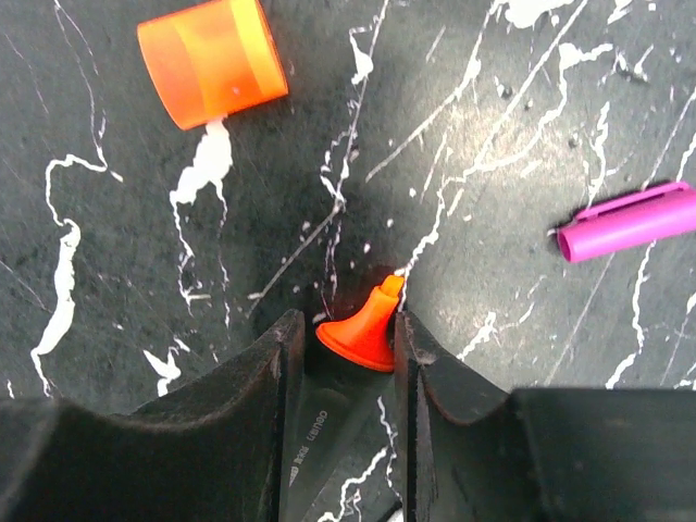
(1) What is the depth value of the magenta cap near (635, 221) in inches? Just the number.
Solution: 5.1
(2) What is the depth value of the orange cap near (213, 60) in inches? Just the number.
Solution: 4.7
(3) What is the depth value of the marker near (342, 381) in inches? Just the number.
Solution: 5.8
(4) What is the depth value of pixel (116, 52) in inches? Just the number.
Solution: 5.3
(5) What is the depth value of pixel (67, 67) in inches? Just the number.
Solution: 5.4
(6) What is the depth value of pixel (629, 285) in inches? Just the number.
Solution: 5.7
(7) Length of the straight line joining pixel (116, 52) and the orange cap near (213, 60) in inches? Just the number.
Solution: 1.4
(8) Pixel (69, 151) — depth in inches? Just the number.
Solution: 5.6
